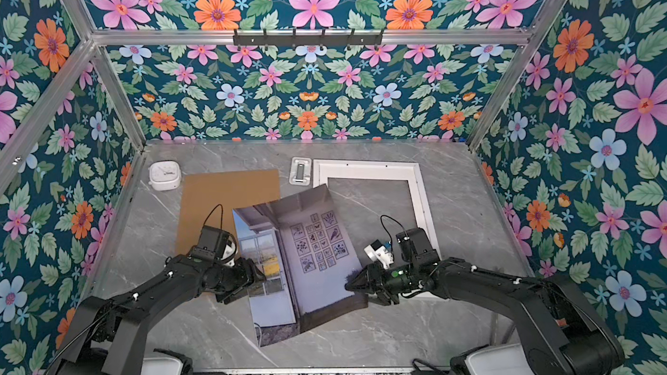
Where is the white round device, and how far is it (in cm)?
(164, 176), 108.7 cm
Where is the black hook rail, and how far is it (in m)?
(264, 39), 0.929 m
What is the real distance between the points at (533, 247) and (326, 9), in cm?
86.4
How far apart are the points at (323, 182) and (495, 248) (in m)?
0.514
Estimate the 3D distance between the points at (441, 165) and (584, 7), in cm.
53.1
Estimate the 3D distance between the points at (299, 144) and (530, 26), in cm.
73.0
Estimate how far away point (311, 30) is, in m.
0.949
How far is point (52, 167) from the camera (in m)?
0.833
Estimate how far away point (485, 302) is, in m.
0.561
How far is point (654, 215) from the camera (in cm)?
65.6
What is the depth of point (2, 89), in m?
0.687
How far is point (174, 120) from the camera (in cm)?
118.9
